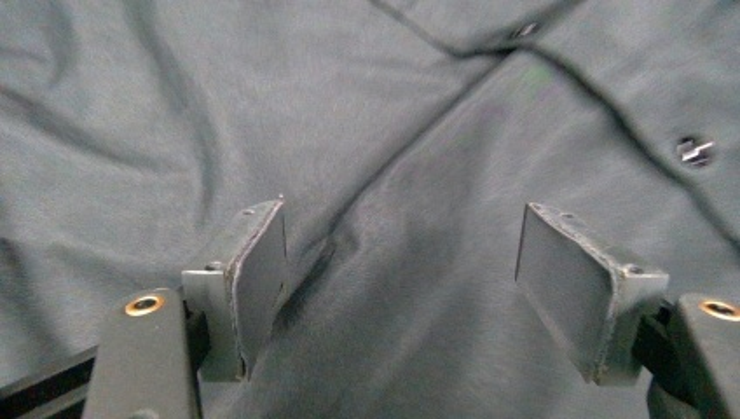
How far does the camera sit from pixel (360, 81), in cm? Just the number. 15.8
Looking from the camera, how much further away is pixel (596, 46) than pixel (365, 178), in cm? Just the number. 2.8
Based on this photo, what's the distance between pixel (81, 70) and pixel (227, 163), in cm? Just the number. 8.3
How far do you reckon pixel (391, 203) is from the dark cloth seen at (393, 131), in cm? Just the number. 3.1
Is the dark cloth seen at (393, 131) out past 26 cm from the camera? No
